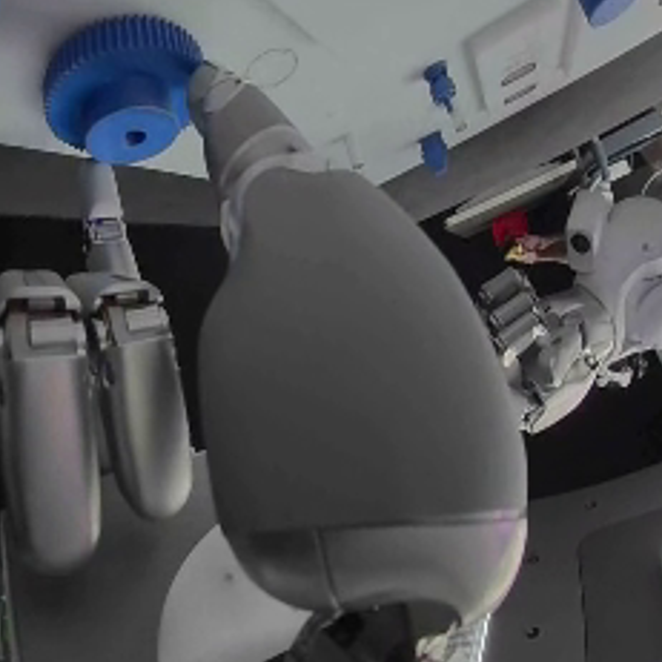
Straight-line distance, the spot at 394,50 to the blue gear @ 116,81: 12.5 centimetres.
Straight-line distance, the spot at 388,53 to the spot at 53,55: 14.2 centimetres.
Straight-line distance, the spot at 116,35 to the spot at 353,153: 17.2 centimetres.
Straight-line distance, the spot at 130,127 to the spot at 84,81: 2.0 centimetres.
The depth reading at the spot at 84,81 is 8.7 centimetres.
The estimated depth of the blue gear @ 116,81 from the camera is 9.3 centimetres.
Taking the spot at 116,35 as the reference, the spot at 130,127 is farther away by 2.1 centimetres.
